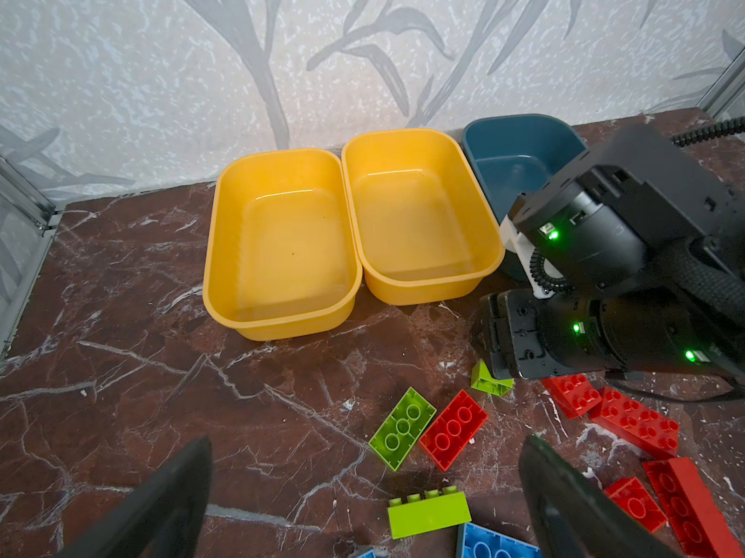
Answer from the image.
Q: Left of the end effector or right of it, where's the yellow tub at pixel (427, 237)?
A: Going by the photo, right.
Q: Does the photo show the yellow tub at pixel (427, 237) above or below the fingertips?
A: In the photo, the yellow tub at pixel (427, 237) is above the fingertips.
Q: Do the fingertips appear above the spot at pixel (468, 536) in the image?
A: Yes.
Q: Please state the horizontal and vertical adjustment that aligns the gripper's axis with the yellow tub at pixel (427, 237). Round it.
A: Shift 0.09 m to the right and 0.06 m down.
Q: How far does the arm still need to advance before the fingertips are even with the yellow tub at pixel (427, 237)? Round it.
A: About 0.34 m, forward only.
